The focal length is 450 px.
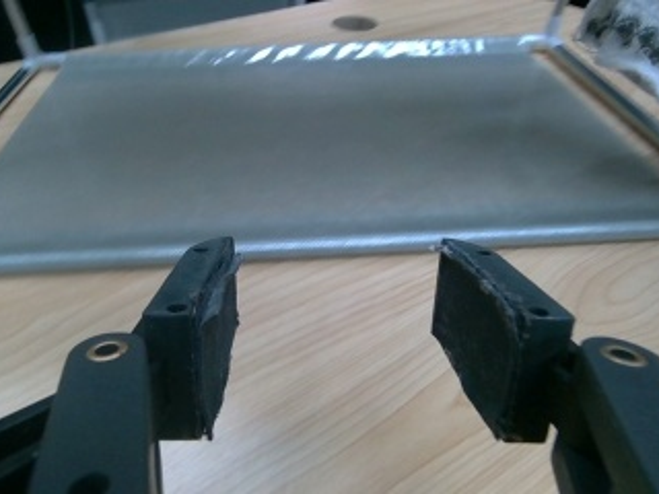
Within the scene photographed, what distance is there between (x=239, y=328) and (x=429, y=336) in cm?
8.3

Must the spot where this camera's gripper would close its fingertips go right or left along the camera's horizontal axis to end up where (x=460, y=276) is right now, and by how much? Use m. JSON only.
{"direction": "right", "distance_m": 0.025}

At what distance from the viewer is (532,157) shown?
306mm

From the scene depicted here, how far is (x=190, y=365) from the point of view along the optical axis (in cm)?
7.2

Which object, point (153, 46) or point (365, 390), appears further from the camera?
point (153, 46)

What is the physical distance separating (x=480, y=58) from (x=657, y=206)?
0.728 ft

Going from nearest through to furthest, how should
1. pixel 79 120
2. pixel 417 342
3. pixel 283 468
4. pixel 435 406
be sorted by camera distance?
pixel 283 468 < pixel 435 406 < pixel 417 342 < pixel 79 120

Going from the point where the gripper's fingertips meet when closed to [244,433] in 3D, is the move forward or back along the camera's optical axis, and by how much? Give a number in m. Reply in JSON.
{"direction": "forward", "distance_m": 0.049}

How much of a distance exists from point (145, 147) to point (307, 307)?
176 millimetres

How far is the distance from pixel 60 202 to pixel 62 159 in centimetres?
4.8

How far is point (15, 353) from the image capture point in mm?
178

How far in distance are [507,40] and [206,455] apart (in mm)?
467

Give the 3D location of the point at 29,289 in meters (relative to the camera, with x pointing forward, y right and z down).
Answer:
(0.203, -0.145, 0.020)

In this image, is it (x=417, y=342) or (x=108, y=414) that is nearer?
(x=108, y=414)

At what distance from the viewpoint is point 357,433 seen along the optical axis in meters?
0.165

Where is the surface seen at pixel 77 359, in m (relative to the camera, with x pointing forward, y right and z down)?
(0.064, -0.038, 0.017)

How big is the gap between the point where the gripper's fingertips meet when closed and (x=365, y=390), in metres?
0.083

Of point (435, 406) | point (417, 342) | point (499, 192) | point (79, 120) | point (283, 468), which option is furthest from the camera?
point (79, 120)

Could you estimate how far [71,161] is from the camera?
28.0 centimetres

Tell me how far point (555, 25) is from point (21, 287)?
0.535m

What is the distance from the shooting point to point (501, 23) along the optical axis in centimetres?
49.4

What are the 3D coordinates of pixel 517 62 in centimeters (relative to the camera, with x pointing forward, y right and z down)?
(42.0, 17.1, -16.8)

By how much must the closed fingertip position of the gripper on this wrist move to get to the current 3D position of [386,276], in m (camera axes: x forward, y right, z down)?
(0.109, 0.026, 0.008)

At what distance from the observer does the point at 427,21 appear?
493mm

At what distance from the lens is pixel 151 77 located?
0.376 metres

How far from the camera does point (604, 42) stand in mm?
256

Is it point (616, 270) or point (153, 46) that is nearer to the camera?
point (616, 270)
